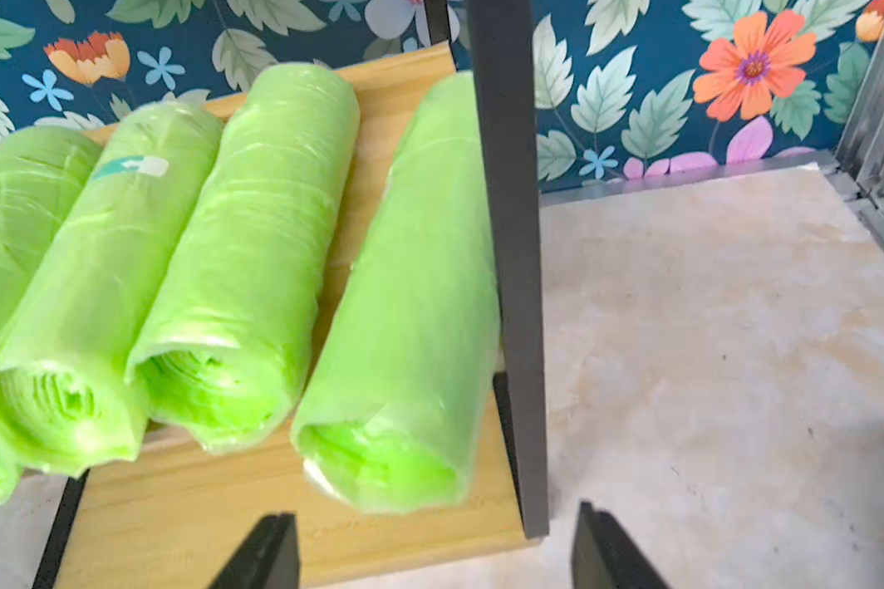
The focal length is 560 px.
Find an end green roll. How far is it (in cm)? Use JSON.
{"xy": [390, 411], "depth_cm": 12.9}
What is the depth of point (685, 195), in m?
0.453
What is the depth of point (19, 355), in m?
0.143
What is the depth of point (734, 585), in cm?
27.5
